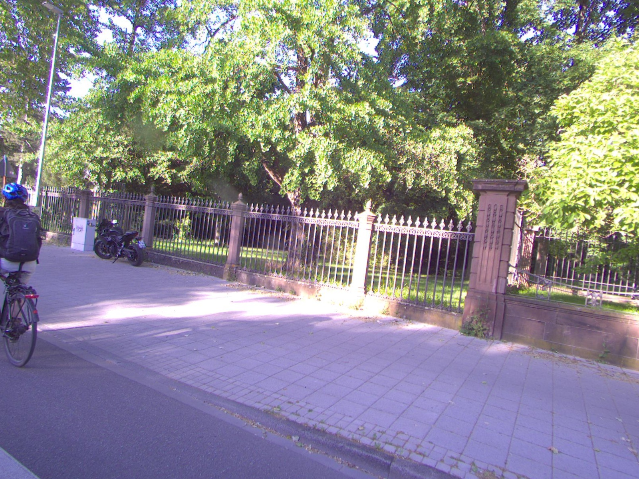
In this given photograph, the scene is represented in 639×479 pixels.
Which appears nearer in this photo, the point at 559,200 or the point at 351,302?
the point at 559,200

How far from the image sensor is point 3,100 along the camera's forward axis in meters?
23.1

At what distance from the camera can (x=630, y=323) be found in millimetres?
6006

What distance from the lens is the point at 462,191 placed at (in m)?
10.2

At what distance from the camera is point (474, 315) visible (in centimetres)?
702

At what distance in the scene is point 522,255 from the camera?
538 inches

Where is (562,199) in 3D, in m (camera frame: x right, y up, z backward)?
(3.32, 0.53, -5.39)

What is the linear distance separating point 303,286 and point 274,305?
130 centimetres

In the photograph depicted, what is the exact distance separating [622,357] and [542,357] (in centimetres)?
125

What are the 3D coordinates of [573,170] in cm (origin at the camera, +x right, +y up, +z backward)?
(353, 92, -549)

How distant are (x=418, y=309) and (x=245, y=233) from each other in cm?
484

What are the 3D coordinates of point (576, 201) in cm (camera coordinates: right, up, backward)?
(347, 49, -533)

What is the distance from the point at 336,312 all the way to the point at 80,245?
32.6 feet

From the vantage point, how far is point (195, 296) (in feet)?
26.4

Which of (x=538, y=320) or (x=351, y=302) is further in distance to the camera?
(x=351, y=302)

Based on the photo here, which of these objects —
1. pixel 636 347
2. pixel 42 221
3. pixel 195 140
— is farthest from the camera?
pixel 195 140

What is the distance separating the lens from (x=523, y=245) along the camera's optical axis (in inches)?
539

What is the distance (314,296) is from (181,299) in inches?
112

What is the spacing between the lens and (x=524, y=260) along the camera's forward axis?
1375 centimetres

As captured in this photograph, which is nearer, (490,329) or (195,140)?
(490,329)

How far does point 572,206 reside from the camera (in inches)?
212

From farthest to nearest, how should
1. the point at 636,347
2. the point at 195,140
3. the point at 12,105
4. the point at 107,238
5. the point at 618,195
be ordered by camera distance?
the point at 12,105
the point at 107,238
the point at 195,140
the point at 636,347
the point at 618,195

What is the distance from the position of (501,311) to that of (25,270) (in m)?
6.85
